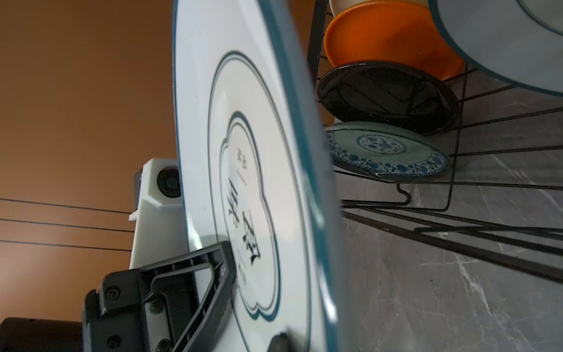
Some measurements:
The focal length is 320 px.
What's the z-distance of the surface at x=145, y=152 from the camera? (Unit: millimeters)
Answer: about 700 millimeters
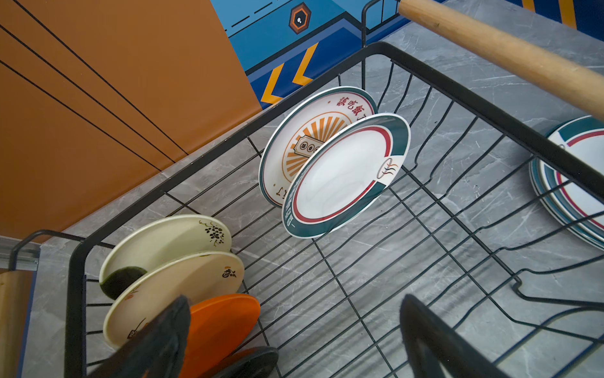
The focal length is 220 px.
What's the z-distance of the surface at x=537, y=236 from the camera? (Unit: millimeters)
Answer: about 285 millimeters
